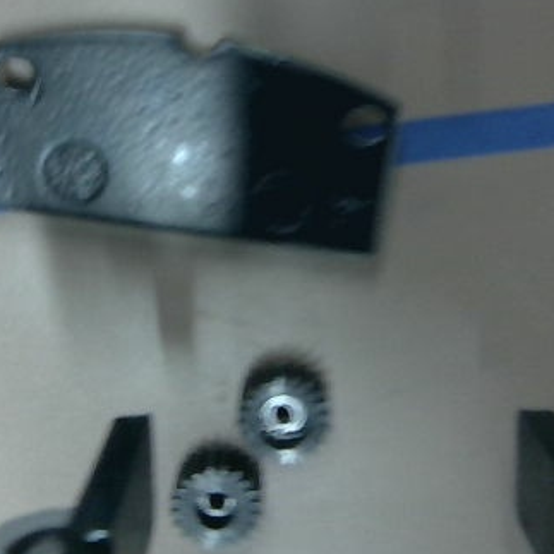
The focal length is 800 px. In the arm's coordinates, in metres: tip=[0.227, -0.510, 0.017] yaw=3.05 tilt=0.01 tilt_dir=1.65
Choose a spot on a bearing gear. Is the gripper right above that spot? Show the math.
Bearing gear: pixel (282, 403)
Going straight down, the gripper lands at: (323, 391)
Error right in the image ≈ -0.010 m
Error up in the image ≈ -0.003 m
Image right, in the arm's axes = (cos(yaw), sin(yaw)) = (cos(3.05), sin(3.05)) = (-0.996, 0.091)
Image up, in the arm's axes = (-sin(yaw), cos(yaw)) = (-0.091, -0.996)
Move = error right · image right + error up · image up = -0.010 · (-0.996, 0.091) + (-0.003) · (-0.091, -0.996) = (0.010, 0.002) m
New position = tip + move = (0.227, -0.510) + (0.010, 0.002) = (0.237, -0.508) m
Length of the move = √(0.010² + 0.002²) = 0.010 m
Lined up (within 0.02 m)? 0.010 < 0.02, so yes
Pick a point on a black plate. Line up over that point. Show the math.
Black plate: pixel (182, 139)
Going straight down, the gripper lands at: (323, 391)
Error right in the image ≈ -0.030 m
Error up in the image ≈ 0.062 m
Image right, in the arm's axes = (cos(yaw), sin(yaw)) = (cos(3.05), sin(3.05)) = (-0.996, 0.091)
Image up, in the arm's axes = (-sin(yaw), cos(yaw)) = (-0.091, -0.996)
Move = error right · image right + error up · image up = -0.030 · (-0.996, 0.091) + 0.062 · (-0.091, -0.996) = (0.024, -0.064) m
New position = tip + move = (0.227, -0.510) + (0.024, -0.064) = (0.251, -0.574) m
Length of the move = √(0.024² + (-0.064)²) = 0.068 m
Lined up before moving (within 0.02 m)? 0.068 ≥ 0.02, so no
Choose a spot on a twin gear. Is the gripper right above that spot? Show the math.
Twin gear: pixel (216, 496)
Going straight down, the gripper lands at: (323, 391)
Error right in the image ≈ -0.027 m
Error up in the image ≈ -0.026 m
Image right, in the arm's axes = (cos(yaw), sin(yaw)) = (cos(3.05), sin(3.05)) = (-0.996, 0.091)
Image up, in the arm's axes = (-sin(yaw), cos(yaw)) = (-0.091, -0.996)
Move = error right · image right + error up · image up = -0.027 · (-0.996, 0.091) + (-0.026) · (-0.091, -0.996) = (0.029, 0.023) m
New position = tip + move = (0.227, -0.510) + (0.029, 0.023) = (0.256, -0.487) m
Length of the move = √(0.029² + 0.023²) = 0.037 m
Lined up (within 0.02 m)? 0.037 ≥ 0.02, so no
